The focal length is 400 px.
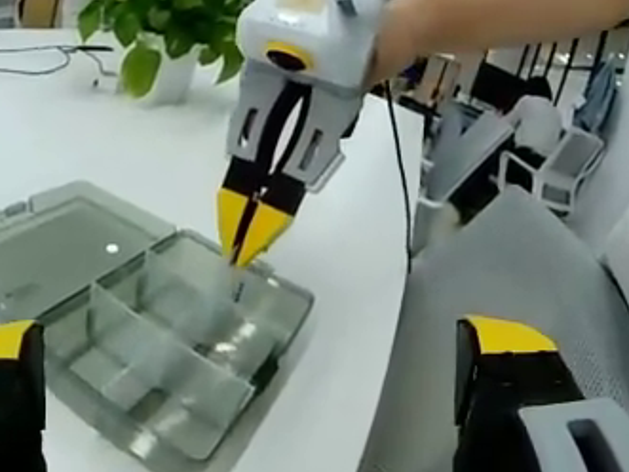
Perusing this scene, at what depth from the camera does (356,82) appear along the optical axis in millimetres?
215

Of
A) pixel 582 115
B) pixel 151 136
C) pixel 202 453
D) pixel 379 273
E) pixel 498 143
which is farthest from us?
pixel 582 115

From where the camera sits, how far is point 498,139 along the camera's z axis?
49.89 inches

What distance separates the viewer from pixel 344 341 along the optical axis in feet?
1.08

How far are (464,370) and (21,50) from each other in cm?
102.3

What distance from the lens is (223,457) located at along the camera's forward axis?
0.20 meters

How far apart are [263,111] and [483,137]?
1.34m

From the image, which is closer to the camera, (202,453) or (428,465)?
(202,453)

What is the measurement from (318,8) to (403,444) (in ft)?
0.91

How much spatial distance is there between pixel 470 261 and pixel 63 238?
36.0 cm

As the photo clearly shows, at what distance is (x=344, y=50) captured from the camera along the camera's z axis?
0.19 m

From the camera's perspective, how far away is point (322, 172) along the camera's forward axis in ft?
0.80

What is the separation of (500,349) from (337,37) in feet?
0.52

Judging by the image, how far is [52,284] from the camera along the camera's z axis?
0.715 ft

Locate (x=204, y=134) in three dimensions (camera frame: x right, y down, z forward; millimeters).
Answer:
(-179, -164, 620)

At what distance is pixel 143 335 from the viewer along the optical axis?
20.9 cm

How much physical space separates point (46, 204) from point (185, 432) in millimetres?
215

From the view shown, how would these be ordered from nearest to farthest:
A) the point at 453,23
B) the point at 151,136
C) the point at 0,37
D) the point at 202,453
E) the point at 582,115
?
1. the point at 202,453
2. the point at 453,23
3. the point at 151,136
4. the point at 0,37
5. the point at 582,115

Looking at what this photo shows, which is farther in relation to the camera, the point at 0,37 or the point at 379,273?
the point at 0,37

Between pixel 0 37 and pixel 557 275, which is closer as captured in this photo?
pixel 557 275

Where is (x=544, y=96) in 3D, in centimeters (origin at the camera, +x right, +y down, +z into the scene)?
(170.2, -88.0, 242.2)

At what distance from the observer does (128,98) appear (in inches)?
25.27

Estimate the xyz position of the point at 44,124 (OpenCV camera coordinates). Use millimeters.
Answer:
(-365, -138, 439)
